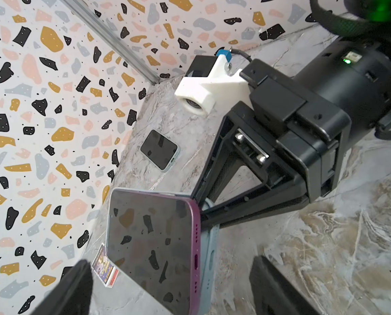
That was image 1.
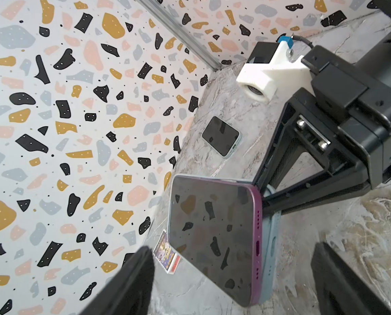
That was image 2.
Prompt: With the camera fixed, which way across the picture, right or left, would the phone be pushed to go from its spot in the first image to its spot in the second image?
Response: right

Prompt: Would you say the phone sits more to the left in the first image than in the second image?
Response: yes

